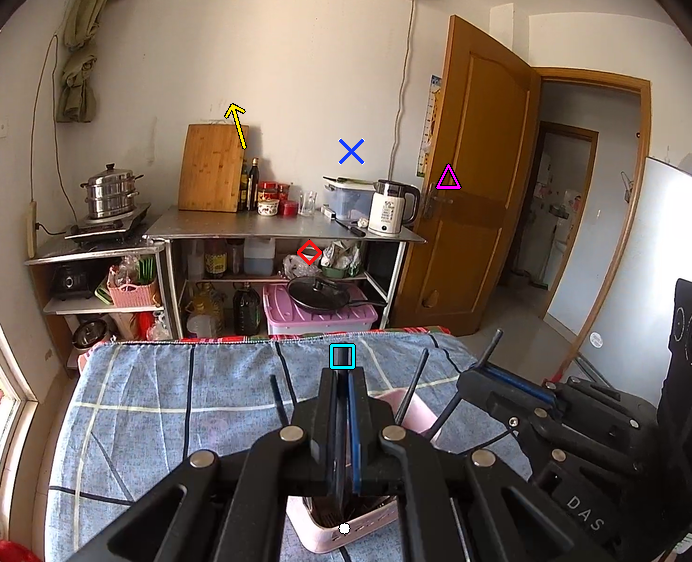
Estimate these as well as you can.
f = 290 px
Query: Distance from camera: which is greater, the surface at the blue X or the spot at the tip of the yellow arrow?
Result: the surface at the blue X
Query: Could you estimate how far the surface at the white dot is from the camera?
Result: 0.178 m
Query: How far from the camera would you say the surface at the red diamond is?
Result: 1.555 m
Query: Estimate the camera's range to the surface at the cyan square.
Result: 0.136 m
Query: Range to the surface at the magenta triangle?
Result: 1.317 m
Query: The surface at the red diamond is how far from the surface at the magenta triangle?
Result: 0.832 m
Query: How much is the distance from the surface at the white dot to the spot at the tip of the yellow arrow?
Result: 1.552 m
